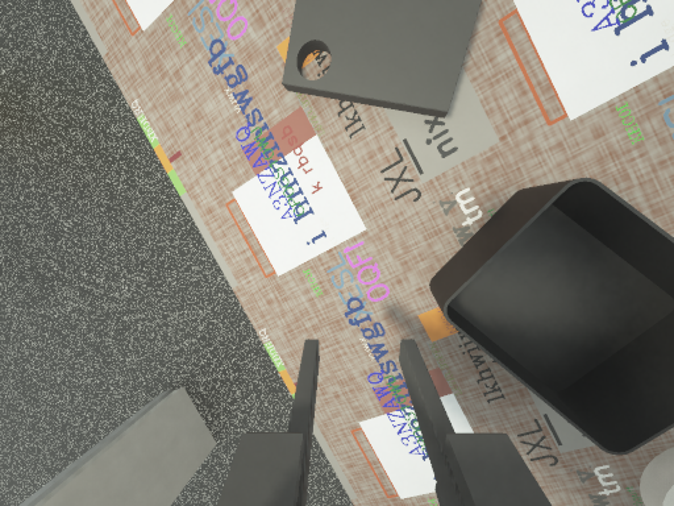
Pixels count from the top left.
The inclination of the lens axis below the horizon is 75 deg.
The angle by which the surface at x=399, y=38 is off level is 0 deg.
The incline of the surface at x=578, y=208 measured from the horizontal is 90 deg.
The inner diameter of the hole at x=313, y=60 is 2.8 cm.
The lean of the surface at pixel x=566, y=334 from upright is 90 deg.
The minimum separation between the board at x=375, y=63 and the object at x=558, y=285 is 7.9 cm.
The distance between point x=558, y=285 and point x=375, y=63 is 21.8 cm.
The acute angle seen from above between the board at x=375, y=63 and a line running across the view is 14 deg.
